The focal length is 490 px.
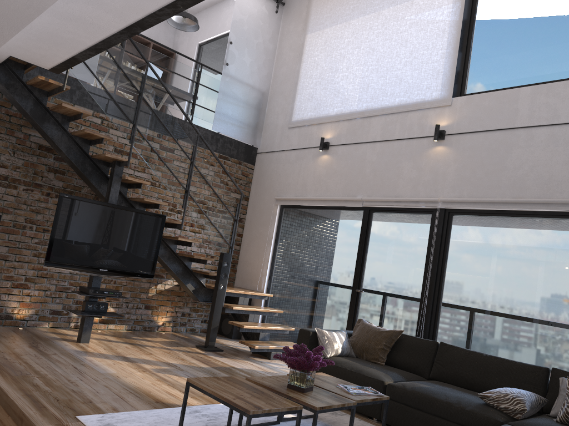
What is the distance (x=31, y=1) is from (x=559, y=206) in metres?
4.37

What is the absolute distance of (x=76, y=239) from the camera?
5.02 m

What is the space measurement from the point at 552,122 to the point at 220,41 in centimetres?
653

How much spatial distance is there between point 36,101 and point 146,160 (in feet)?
4.09

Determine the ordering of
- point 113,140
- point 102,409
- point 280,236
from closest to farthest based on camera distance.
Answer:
point 102,409 → point 113,140 → point 280,236

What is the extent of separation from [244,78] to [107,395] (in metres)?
5.25

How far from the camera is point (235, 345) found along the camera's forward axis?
6635 millimetres

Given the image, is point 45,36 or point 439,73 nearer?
point 45,36

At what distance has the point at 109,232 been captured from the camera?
17.2 ft

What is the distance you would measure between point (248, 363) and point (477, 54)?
14.1ft

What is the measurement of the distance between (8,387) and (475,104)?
5.00 m

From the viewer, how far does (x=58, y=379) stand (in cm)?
382

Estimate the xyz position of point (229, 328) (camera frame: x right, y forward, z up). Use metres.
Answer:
(-0.81, 7.21, -1.59)

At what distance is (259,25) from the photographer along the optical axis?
25.2 feet

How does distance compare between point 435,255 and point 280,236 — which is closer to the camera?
point 435,255

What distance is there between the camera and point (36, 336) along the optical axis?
5229 millimetres

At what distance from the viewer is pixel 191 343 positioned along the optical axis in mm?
6278

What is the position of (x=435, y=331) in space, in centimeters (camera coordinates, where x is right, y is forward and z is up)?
(159, 519, -118)

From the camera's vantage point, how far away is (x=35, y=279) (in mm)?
5663

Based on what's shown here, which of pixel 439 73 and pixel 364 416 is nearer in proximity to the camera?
pixel 364 416

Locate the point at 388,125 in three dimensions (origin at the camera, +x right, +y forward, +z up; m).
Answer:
(1.27, 6.06, 1.17)

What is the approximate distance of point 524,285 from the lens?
466 centimetres

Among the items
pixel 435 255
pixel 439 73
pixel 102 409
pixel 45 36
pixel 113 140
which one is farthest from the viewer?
pixel 113 140
